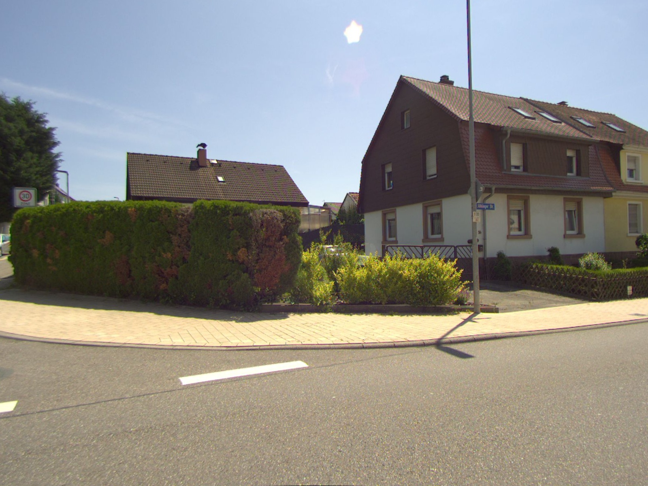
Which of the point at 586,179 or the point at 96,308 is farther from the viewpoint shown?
the point at 586,179

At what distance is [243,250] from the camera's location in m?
8.54

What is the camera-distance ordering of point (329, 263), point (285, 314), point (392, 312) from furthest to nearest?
point (329, 263)
point (392, 312)
point (285, 314)

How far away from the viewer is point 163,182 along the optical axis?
89.3ft

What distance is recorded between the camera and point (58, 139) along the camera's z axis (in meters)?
34.4

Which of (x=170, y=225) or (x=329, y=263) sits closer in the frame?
(x=170, y=225)

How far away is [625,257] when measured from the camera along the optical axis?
18.7 m

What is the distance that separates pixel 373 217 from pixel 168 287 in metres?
15.5

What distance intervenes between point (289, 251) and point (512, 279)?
9965 millimetres

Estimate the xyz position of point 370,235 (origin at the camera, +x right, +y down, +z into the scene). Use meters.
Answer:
(2.70, -0.45, 23.38)

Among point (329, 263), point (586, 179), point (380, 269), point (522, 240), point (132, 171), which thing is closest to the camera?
point (380, 269)

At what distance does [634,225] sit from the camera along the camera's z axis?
21192 millimetres

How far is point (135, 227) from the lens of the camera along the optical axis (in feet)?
30.9

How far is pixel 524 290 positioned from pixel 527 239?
526cm

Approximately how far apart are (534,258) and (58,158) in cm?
3516

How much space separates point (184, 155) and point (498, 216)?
79.4 ft

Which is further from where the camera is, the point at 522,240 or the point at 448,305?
the point at 522,240

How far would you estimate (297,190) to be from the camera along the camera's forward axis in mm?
32105

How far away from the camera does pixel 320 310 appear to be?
8999 millimetres

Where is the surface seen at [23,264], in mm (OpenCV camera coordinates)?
(-8310, 579, 10886)

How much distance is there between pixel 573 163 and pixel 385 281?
1486cm

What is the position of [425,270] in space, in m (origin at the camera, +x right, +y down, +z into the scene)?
(2.43, 0.63, 9.62)

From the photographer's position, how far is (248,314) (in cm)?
819
